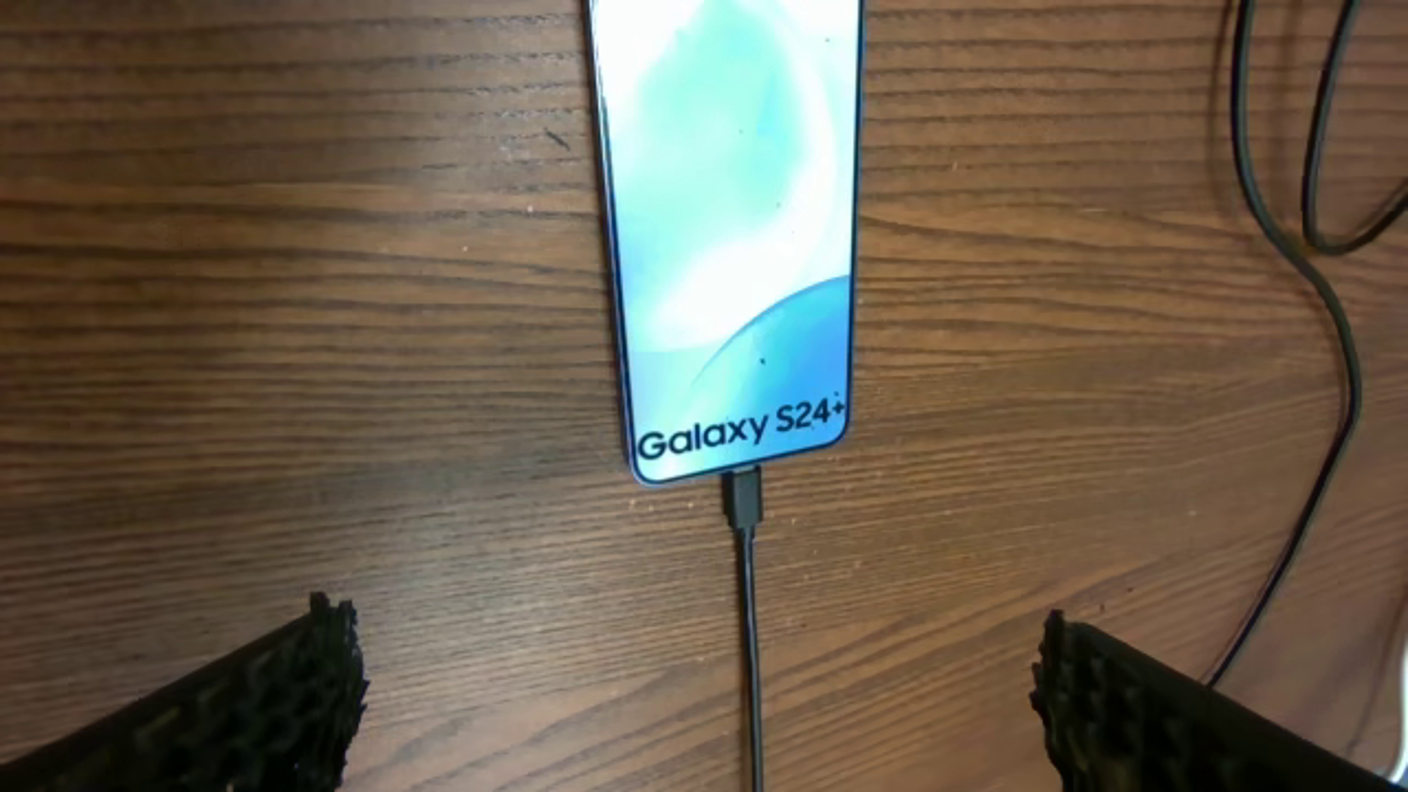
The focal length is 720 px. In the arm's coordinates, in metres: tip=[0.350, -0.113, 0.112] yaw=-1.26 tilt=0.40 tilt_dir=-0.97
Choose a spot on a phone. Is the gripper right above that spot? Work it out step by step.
Phone: pixel (727, 73)
Where the gripper would land: (538, 379)
Offset right in the picture ≈ 0.052 m
Offset up in the picture ≈ 0.081 m
Picture right, in the arm's axes = (cos(yaw), sin(yaw)) = (cos(-1.26), sin(-1.26)) = (0.306, -0.952)
Picture up, in the arm's axes = (-sin(yaw), cos(yaw)) = (0.952, 0.306)
Move = offset right × picture right + offset up × picture up = 0.052 × (0.306, -0.952) + 0.081 × (0.952, 0.306) = (0.093, -0.025) m
Target = tip + move = (0.350, -0.113) + (0.093, -0.025) = (0.443, -0.138) m
Distance to move = √(0.093² + (-0.025)²) = 0.096 m
Lined up (within 0.02 m)? 0.096 ≥ 0.02, so no
